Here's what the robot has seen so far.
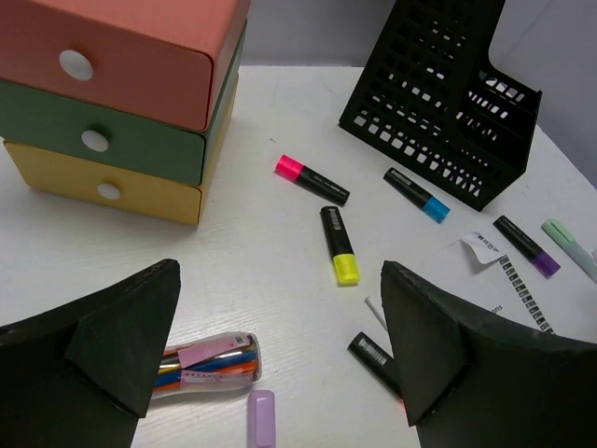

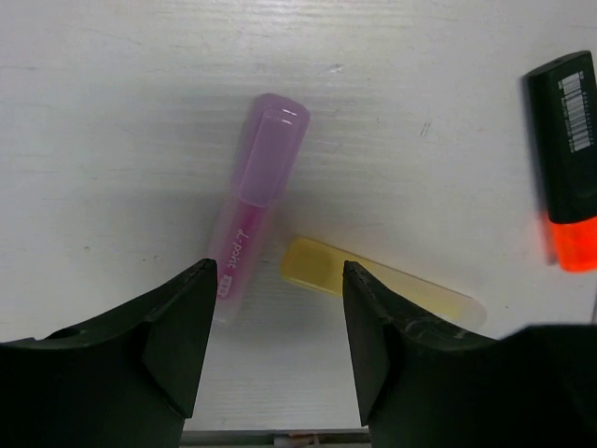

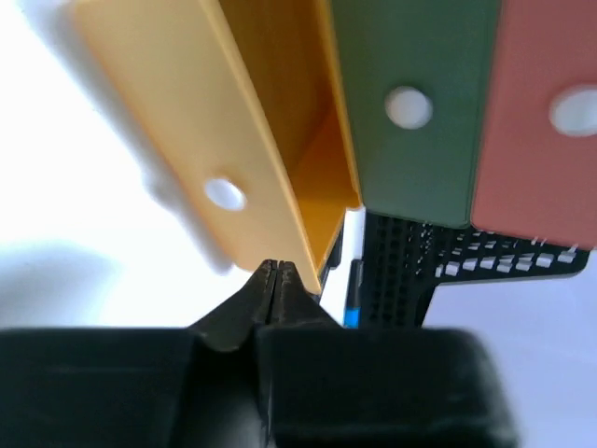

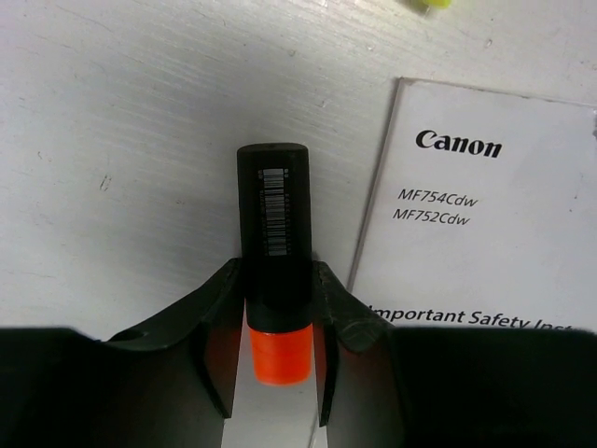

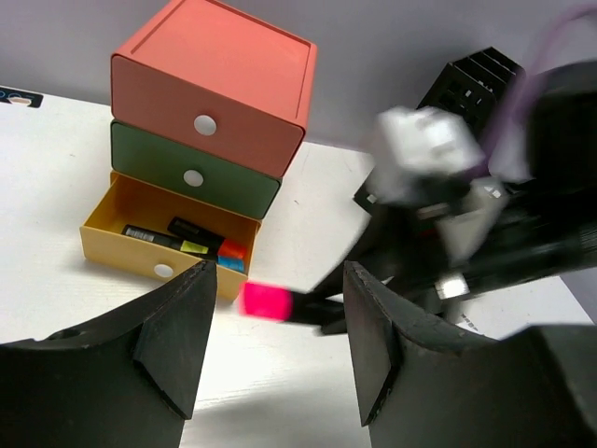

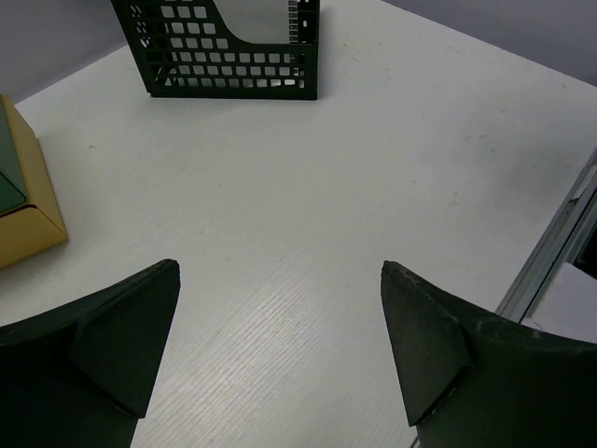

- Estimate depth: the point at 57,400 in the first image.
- Roughly 7.4 cm.
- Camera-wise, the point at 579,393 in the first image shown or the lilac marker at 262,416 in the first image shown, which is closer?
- the point at 579,393 in the first image shown
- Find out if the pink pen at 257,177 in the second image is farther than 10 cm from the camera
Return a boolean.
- True
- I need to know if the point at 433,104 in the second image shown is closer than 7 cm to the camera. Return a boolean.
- False
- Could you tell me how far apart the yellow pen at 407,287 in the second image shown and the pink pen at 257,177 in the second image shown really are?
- Around 9.7 cm, point to point.
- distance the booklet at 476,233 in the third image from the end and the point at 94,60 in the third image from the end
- 14.7 cm
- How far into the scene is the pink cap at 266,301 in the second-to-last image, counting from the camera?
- That's 25.8 cm.
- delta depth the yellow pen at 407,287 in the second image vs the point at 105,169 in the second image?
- 2.6 cm, approximately.
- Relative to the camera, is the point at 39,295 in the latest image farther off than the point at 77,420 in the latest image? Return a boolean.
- True
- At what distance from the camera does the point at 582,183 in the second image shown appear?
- That's 16.4 cm.
